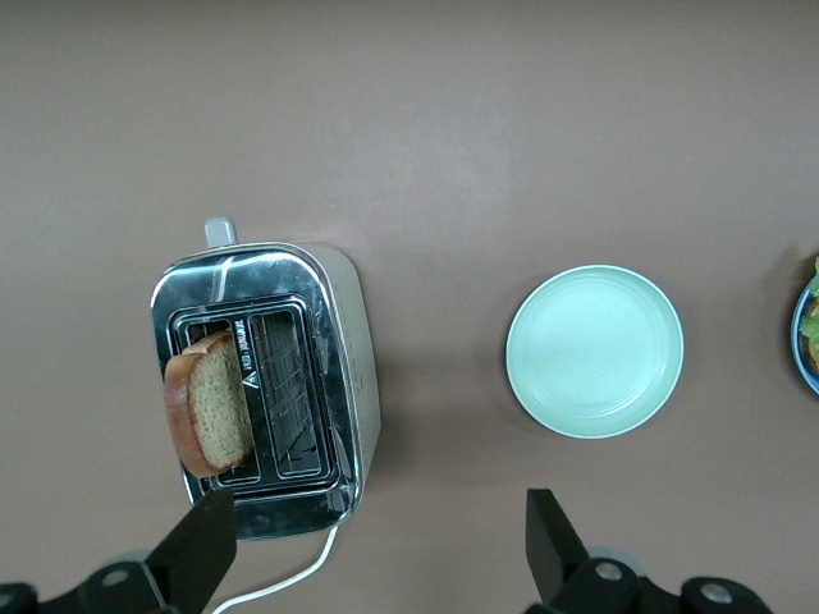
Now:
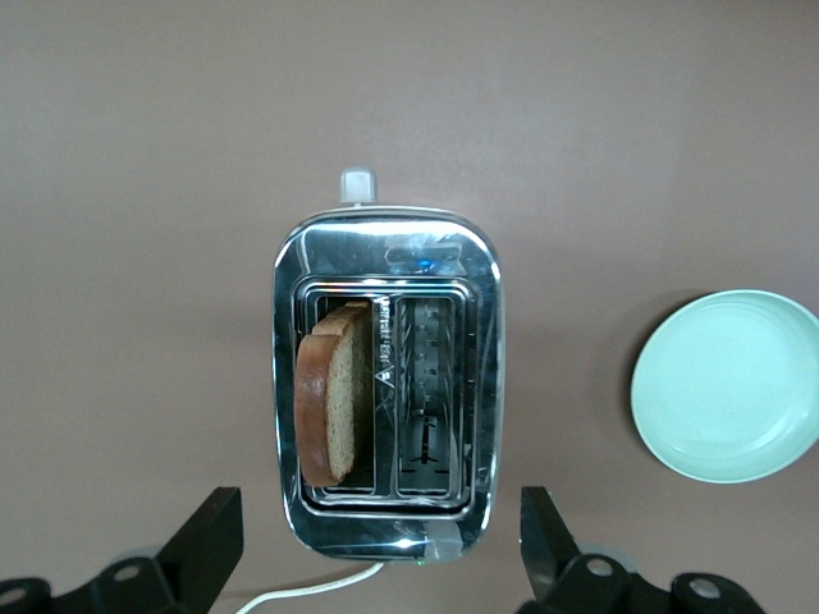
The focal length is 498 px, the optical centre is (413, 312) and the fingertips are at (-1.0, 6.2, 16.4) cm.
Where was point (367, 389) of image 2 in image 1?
[242, 394]
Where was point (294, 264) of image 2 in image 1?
[165, 302]
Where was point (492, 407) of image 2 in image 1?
[340, 393]
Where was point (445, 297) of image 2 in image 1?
[286, 310]
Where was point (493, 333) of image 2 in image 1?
[328, 333]
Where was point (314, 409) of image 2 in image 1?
[180, 411]
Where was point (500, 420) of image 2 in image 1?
[356, 403]
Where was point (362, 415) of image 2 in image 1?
[244, 416]
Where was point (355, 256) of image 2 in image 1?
[208, 289]
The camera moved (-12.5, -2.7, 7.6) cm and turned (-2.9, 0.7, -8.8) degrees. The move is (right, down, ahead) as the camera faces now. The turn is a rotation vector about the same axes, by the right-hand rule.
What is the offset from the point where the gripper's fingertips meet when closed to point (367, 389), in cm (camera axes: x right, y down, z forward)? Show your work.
Match in image 1: (242, 394)
Lens distortion: small
Without the rotation = (242, 394) rotated by (2.9, -0.7, 8.8) degrees = (228, 341)
Shift in x = 228 - 367 = -139 px
Pixels from centre = 228 - 413 = -185 px
Depth = (focal length * move right - pixels from centre * move ahead) / shift = (498 * (-12.5) - (-185) * 7.6) / (-139) = (-6225 - (-1406)) / (-139) = -4819 / (-139) = 34.7 cm
Right of the camera = (x - centre x) * depth / focal length = (367 - 413) * 34.7 / 498 = -3.2 cm
Down from the camera = (y - centre y) * depth / focal length = (389 - 312) * 34.7 / 498 = 5.4 cm
From the fingertips = (right, down, depth) - fingertips = (-3.2, 5.4, 34.7) - (-1.0, 6.2, 16.4) = (-2.2, -0.8, 18.3) cm
Would closing now pinch that exact spot? no
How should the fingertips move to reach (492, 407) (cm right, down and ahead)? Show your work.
Match in image 1: (340, 393)
Lens distortion: small
Without the rotation = (340, 393) rotated by (2.9, -0.7, 8.8) degrees = (325, 355)
Shift in x = 325 - 492 = -167 px
Pixels from centre = 325 - 413 = -88 px
Depth = (focal length * move right - pixels from centre * move ahead) / shift = (498 * (-12.5) - (-88) * 7.6) / (-167) = (-6225 - (-668.8)) / (-167) = -5556.2 / (-167) = 33.3 cm
Right of the camera = (x - centre x) * depth / focal length = (492 - 413) * 33.3 / 498 = 5.3 cm
Down from the camera = (y - centre y) * depth / focal length = (407 - 312) * 33.3 / 498 = 6.4 cm
From the fingertips = (right, down, depth) - fingertips = (5.3, 6.4, 33.3) - (-1.0, 6.2, 16.4) = (6.3, 0.2, 16.9) cm
Would closing now pinch that exact spot? no
